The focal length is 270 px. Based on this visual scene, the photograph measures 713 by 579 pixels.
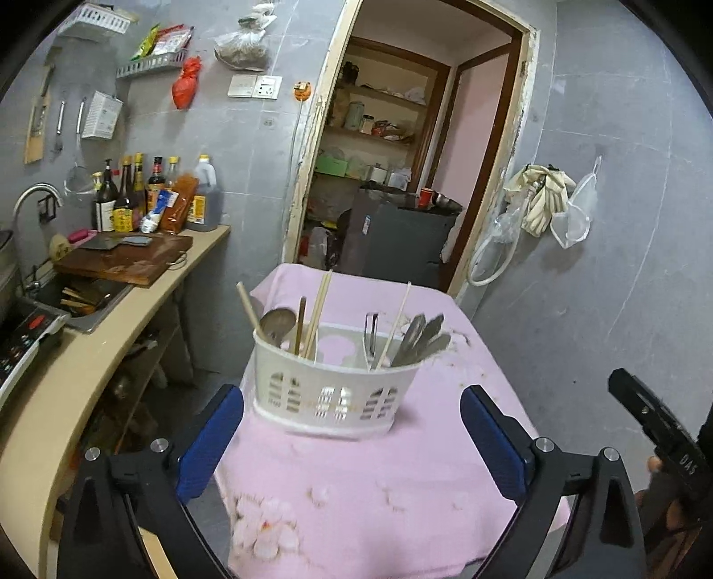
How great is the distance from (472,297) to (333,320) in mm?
815

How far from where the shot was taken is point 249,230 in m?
0.897

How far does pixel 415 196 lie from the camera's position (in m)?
1.645

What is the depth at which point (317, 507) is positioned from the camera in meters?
0.223

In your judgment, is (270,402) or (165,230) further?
(165,230)

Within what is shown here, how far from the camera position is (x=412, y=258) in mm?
1432

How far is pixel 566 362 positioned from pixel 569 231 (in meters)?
0.396

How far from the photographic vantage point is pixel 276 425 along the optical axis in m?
0.309

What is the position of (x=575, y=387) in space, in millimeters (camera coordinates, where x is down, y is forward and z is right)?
(224, 583, 655)

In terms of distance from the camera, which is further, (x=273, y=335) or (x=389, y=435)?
(x=389, y=435)

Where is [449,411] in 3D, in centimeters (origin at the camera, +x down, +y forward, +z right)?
(16.2, 40.3, 15.8)

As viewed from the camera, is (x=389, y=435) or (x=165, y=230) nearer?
(x=389, y=435)

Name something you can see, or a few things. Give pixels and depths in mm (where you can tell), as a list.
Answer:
- kitchen counter (88, 356)
- cutting board (124, 258): 484 mm
- pink-clothed table (401, 490): 248 mm
- white plastic utensil caddy (333, 392): 279 mm
- spoon (277, 323): 282 mm
- doorway (401, 178): 1928 mm

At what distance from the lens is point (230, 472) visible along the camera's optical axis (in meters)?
0.245

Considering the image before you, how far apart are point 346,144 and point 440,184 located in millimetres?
815

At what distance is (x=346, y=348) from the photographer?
33.2 centimetres

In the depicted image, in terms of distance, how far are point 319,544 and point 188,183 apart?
92.7 cm

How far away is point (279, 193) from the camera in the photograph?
843mm
